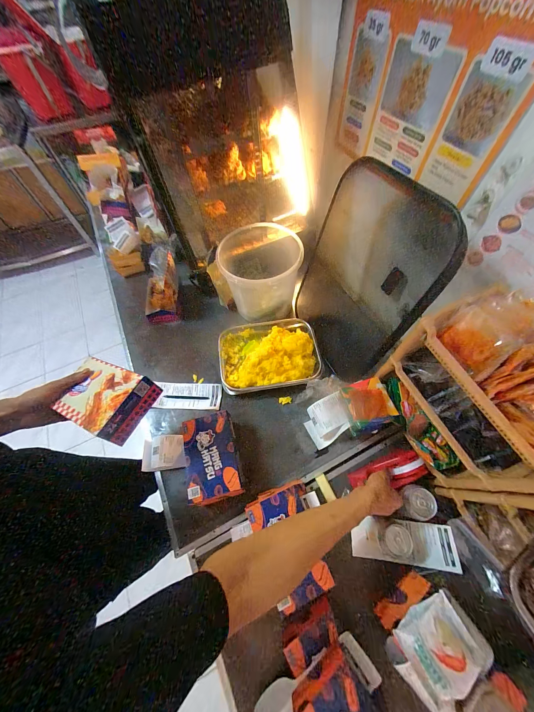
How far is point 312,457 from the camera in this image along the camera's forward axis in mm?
614

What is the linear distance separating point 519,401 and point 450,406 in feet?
0.486

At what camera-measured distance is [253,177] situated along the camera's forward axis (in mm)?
709

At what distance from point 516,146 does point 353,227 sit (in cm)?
41.4

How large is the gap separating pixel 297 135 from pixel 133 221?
2.494 ft

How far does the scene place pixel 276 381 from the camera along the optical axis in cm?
66.0

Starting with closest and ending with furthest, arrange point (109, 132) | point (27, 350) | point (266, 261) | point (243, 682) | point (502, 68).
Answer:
point (502, 68)
point (243, 682)
point (266, 261)
point (109, 132)
point (27, 350)

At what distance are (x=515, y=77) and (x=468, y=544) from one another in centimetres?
81.1

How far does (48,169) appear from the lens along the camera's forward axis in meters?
1.789

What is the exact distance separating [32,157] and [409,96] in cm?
251.6

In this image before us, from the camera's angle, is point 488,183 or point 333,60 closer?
point 488,183

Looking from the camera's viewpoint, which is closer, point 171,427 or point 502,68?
point 502,68

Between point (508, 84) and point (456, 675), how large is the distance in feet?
2.828

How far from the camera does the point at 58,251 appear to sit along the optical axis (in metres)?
2.153

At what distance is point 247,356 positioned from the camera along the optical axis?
0.676 meters

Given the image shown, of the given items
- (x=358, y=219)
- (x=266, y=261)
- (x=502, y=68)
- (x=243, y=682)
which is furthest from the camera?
(x=266, y=261)

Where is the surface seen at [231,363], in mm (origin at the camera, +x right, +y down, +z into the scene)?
(-110, 22, 743)

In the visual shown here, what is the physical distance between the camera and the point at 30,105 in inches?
63.64

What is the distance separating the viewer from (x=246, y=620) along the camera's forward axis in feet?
0.880

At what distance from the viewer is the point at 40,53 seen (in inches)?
58.71

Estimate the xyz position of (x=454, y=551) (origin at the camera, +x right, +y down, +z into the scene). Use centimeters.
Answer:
(38.8, 40.4, 49.7)

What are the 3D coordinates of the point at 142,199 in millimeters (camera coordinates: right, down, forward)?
(-521, -655, 1006)

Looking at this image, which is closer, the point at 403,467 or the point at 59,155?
the point at 403,467
